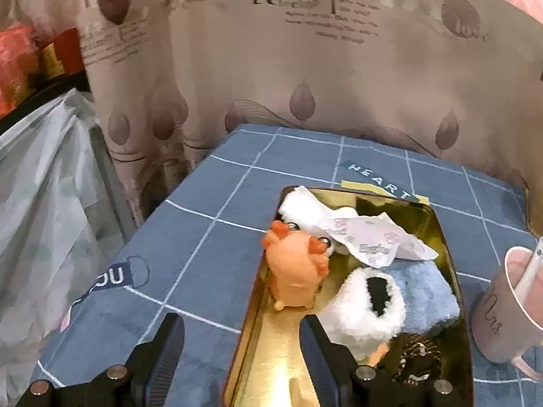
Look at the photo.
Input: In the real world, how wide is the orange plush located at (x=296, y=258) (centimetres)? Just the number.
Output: 4.6
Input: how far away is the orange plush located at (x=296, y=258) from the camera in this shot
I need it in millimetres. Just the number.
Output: 199
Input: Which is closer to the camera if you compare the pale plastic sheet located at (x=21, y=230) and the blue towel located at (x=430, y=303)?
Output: blue towel
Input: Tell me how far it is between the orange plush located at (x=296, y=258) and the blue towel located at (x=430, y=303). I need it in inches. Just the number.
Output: 4.7
